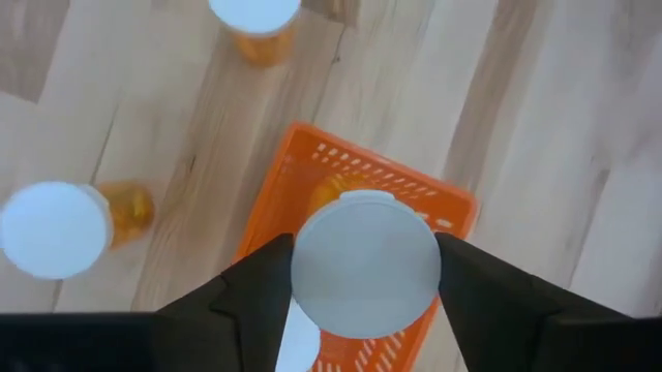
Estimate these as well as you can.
[request] to reach the orange basket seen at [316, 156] the gripper should move how much each direction in its frame
[reply] 2.0 centimetres to the left / 0.1 centimetres up / 10.4 centimetres forward
[request] In the approach direction, what's the distance between the fingertips and the white cap seen at [56, 222]?
[reply] About 4.0 centimetres
[request] Does the white cap seen at [56, 222] lie left or right of the jaws?
[reply] Left
